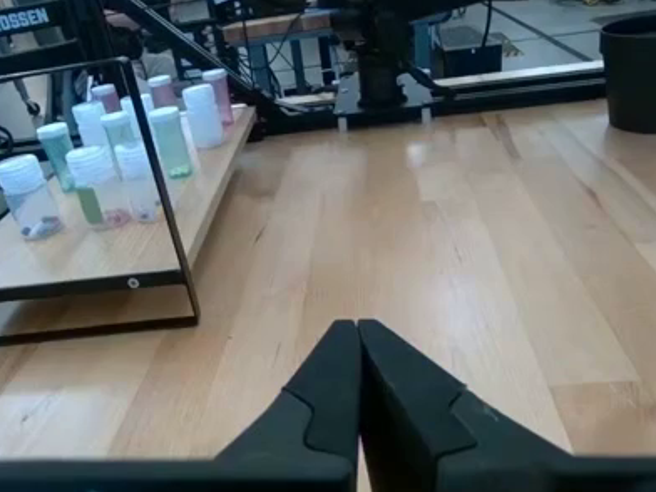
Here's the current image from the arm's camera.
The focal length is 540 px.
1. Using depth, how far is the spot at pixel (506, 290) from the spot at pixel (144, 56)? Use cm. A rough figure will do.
Somewhere around 62 cm.
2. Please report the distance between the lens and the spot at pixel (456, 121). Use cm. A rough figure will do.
Looks like 69 cm.
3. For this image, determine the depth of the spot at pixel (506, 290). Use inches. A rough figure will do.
The depth is 14 in.
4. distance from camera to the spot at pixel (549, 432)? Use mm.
The camera is 253 mm from the spot at pixel (549, 432).
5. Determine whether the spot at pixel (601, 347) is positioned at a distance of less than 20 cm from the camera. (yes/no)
No
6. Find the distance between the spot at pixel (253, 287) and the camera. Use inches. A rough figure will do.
Approximately 16 in.
